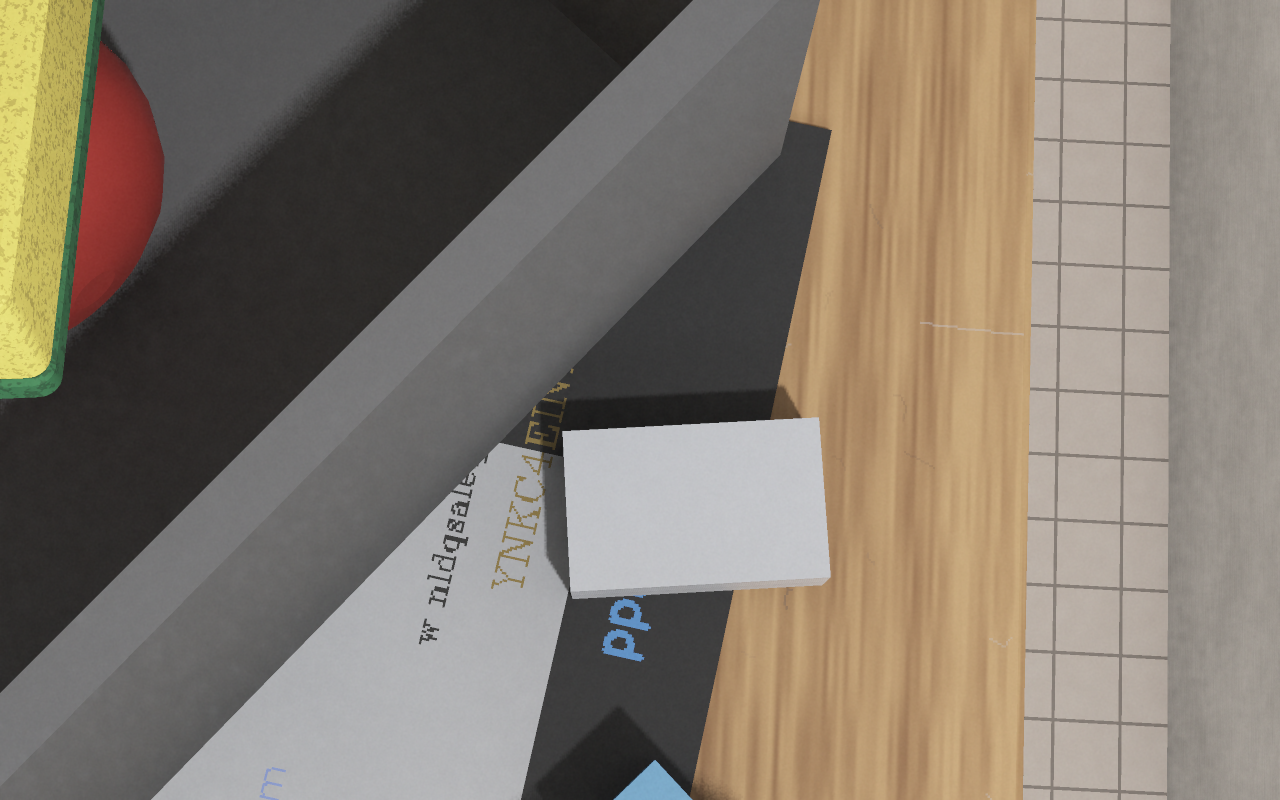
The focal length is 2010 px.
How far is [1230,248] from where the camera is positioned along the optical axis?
1.14 m

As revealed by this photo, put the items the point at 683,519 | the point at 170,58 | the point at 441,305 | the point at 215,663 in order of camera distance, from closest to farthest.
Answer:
1. the point at 441,305
2. the point at 215,663
3. the point at 683,519
4. the point at 170,58

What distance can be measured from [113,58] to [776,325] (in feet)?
0.51

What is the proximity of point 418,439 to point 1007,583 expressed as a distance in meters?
0.15

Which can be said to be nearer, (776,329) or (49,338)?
(49,338)

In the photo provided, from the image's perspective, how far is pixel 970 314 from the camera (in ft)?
1.51

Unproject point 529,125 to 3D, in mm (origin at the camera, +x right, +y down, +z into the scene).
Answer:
(-25, -63, 461)

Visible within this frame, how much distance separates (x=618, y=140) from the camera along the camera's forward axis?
1.111ft

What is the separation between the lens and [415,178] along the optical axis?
0.46 meters

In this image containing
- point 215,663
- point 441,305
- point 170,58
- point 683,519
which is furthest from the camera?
point 170,58

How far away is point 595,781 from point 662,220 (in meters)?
0.12

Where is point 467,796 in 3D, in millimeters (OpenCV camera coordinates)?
(-38, 86, 437)

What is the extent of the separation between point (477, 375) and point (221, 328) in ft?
0.33

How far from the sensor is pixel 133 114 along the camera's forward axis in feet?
1.34

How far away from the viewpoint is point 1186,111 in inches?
49.08

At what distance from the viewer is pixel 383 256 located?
1.493 ft

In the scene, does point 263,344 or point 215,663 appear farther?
point 263,344

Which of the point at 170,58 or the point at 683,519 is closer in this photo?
the point at 683,519

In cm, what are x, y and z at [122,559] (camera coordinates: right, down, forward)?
(-11.4, 3.5, 44.2)

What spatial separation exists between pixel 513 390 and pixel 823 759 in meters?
0.11

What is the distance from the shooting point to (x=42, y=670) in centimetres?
32.2

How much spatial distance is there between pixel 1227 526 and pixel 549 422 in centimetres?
75.1

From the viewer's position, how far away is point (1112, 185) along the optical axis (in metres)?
1.28
